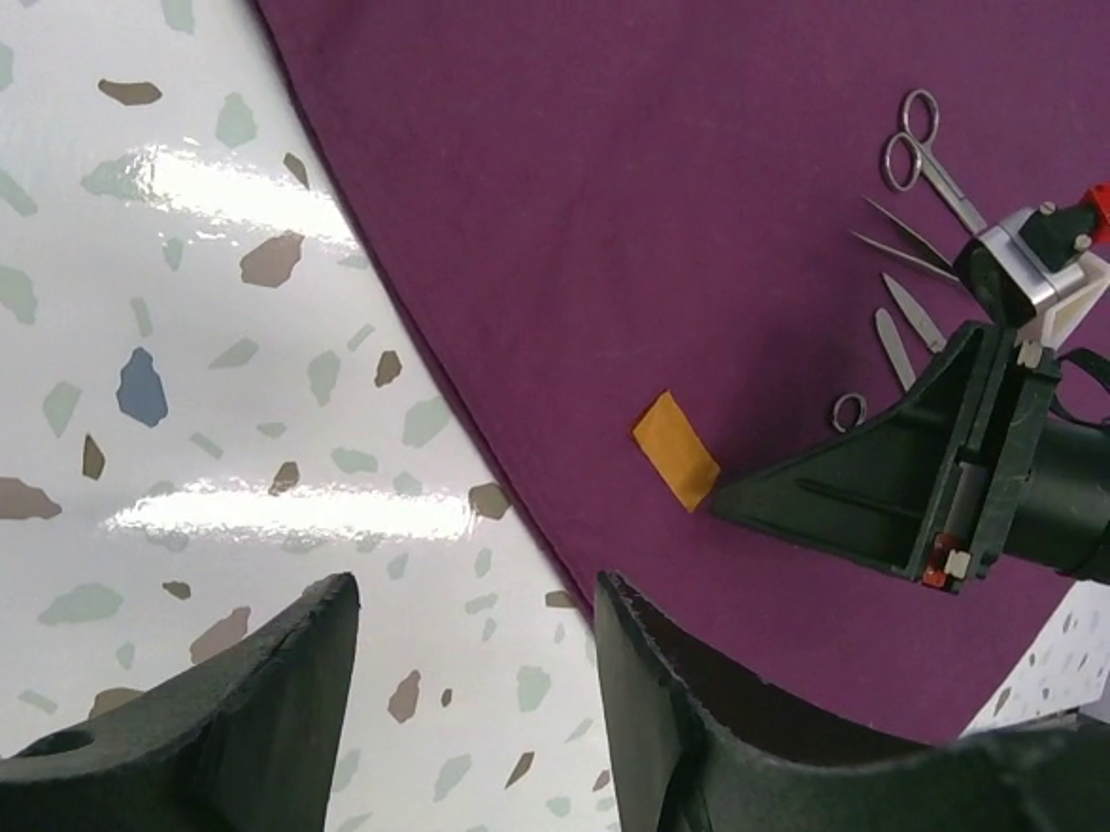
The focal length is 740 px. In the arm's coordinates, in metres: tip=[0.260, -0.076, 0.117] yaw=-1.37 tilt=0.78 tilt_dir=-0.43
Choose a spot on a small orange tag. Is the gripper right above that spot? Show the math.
Small orange tag: pixel (667, 438)
Where the gripper would land: (320, 465)
Offset right in the picture ≈ 0.147 m
Offset up in the picture ≈ -0.006 m (measured parallel to the ground, though from here the point appears above the landing spot)
Picture right, in the arm's axes = (cos(yaw), sin(yaw)) = (cos(-1.37), sin(-1.37)) = (0.199, -0.980)
Picture up, in the arm's axes = (-sin(yaw), cos(yaw)) = (0.980, 0.199)
Move = offset right × picture right + offset up × picture up = 0.147 × (0.199, -0.980) + (-0.006) × (0.980, 0.199) = (0.023, -0.145) m
New position = tip + move = (0.260, -0.076) + (0.023, -0.145) = (0.283, -0.221) m
Distance to move = √(0.023² + (-0.145)²) = 0.147 m
Lined up (within 0.02 m)? 0.147 ≥ 0.02, so no
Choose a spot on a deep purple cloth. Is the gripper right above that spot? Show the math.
Deep purple cloth: pixel (605, 197)
Where the gripper would land: (320, 465)
Offset right in the picture ≈ 0.109 m
Offset up in the picture ≈ 0.088 m
Picture right, in the arm's axes = (cos(yaw), sin(yaw)) = (cos(-1.37), sin(-1.37)) = (0.199, -0.980)
Picture up, in the arm's axes = (-sin(yaw), cos(yaw)) = (0.980, 0.199)
Move = offset right × picture right + offset up × picture up = 0.109 × (0.199, -0.980) + 0.088 × (0.980, 0.199) = (0.108, -0.089) m
New position = tip + move = (0.260, -0.076) + (0.108, -0.089) = (0.368, -0.165) m
Distance to move = √(0.108² + (-0.089)²) = 0.140 m
Lined up (within 0.02 m)? 0.140 ≥ 0.02, so no
